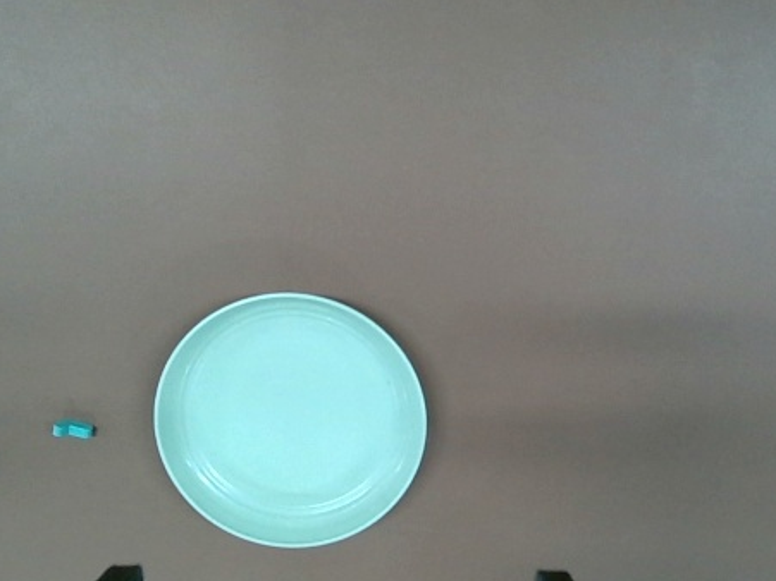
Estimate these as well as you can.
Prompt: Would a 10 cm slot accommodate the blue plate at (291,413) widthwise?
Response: No

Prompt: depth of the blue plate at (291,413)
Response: ~50.5 cm

